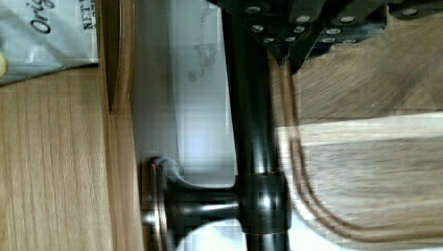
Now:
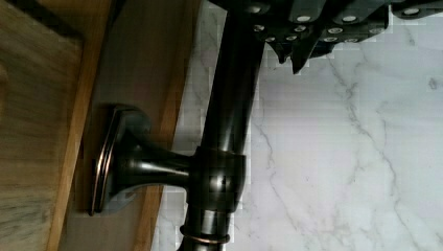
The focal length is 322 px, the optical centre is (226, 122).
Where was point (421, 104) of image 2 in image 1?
[189, 97]
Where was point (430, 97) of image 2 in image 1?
[195, 90]
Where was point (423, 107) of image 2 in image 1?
[191, 100]
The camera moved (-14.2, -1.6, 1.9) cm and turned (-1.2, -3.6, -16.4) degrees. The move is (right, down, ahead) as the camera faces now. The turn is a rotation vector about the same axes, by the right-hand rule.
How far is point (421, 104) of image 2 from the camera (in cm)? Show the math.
Same point in image 1: (189, 97)
Lens distortion: small
Corrected for the turn = (189, 97) rotated by (1.2, 3.6, 16.4) degrees = (219, 84)
Shift in x = 219 - 421 = -202 px
Pixels from centre = 219 - 226 = -7 px
Depth = (focal length × move right - pixels from centre × move ahead) / shift = (322 × (-14.2) - (-7) × 1.9) / (-202) = (-4572.4 - (-13.3)) / (-202) = -4559.1 / (-202) = 22.6 cm
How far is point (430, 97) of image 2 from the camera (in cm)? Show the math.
Same point in image 1: (195, 90)
Lens distortion: small
Corrected for the turn = (195, 90) rotated by (1.2, 3.6, 16.4) degrees = (226, 79)
Shift in x = 226 - 430 = -204 px
Pixels from centre = 226 - 226 = 0 px
Depth = (focal length × move right - pixels from centre × move ahead) / shift = (322 × (-14.2) - 0 × 1.9) / (-204) = (-4572.4 - 0) / (-204) = -4572.4 / (-204) = 22.4 cm
